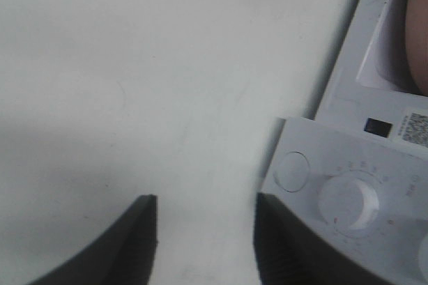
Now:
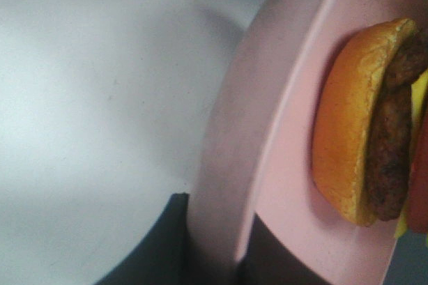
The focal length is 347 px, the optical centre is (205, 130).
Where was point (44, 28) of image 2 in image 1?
out of view
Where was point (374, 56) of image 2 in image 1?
out of view
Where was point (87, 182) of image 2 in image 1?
[237, 45]
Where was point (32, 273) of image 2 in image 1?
[214, 113]
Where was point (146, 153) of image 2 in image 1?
[273, 19]
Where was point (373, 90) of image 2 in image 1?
out of view
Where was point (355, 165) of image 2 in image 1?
out of view
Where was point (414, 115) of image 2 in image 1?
out of view
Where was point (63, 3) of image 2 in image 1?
out of view
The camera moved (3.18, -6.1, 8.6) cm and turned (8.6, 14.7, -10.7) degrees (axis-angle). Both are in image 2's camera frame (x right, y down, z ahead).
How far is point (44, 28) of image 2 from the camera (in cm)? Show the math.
In image 1: out of view, so can't triangulate
Estimated depth ≈ 18.1 cm
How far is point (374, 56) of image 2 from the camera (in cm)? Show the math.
In image 1: out of view, so can't triangulate
Estimated depth ≈ 13.6 cm
